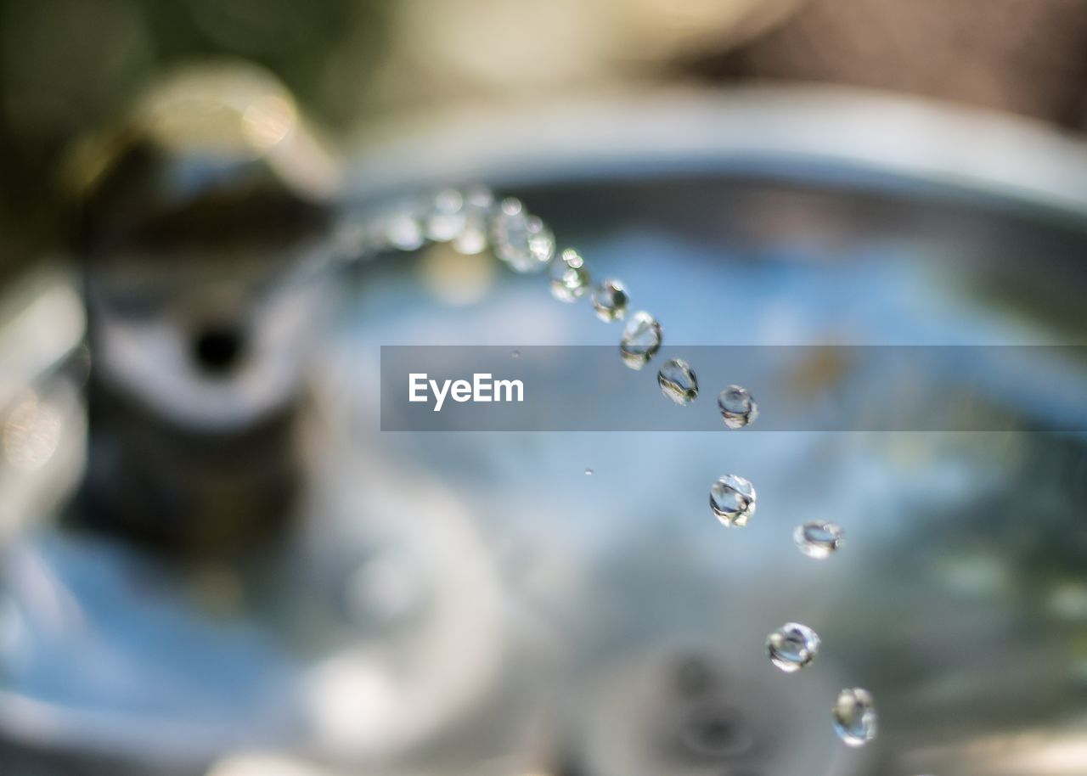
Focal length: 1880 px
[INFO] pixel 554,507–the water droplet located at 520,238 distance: 4 cm
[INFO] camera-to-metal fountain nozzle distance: 22 cm
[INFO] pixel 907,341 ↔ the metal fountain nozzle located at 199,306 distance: 9 cm
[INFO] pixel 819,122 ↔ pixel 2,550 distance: 13 cm
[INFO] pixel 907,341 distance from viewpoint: 24 cm
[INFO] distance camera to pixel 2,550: 23 cm
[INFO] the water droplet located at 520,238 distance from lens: 25 cm
